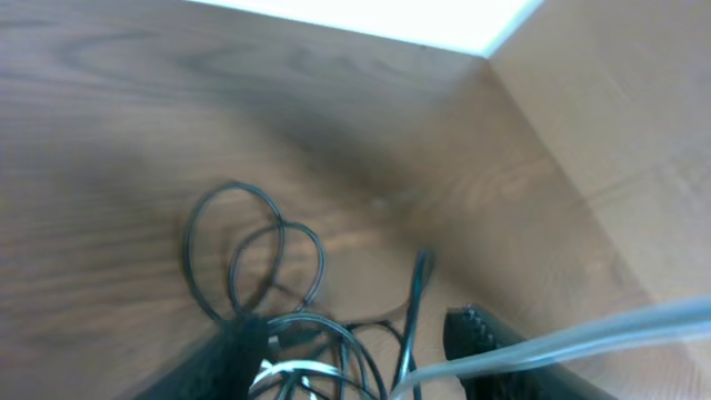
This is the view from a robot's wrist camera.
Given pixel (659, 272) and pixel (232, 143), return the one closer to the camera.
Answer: Pixel (232, 143).
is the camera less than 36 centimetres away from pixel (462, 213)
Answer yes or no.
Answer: No.
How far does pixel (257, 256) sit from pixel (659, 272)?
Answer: 74 centimetres.
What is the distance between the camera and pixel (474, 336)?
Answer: 8 centimetres.
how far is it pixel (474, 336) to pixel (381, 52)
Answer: 62 centimetres.
